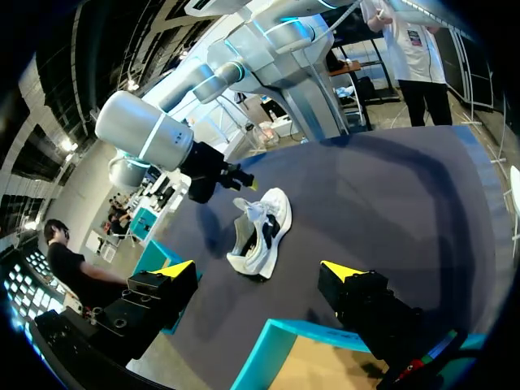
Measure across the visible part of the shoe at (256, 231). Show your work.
True size ≈ 13.5 cm
Opposite edges: (235, 229), (284, 235)
Size in pixels = √((284 - 235)² + (235 - 229)²) = 49 px
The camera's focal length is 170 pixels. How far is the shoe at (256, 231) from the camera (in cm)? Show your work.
Depth = focal length × true size / size in pixels = 170 × 13.5 / 49 = 46.8 cm
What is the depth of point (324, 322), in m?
0.27
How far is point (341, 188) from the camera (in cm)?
46.1
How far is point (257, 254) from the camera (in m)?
0.40
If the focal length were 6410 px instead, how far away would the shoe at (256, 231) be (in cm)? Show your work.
Depth = focal length × true size / size in pixels = 6410 × 13.5 / 49 = 1766.0 cm
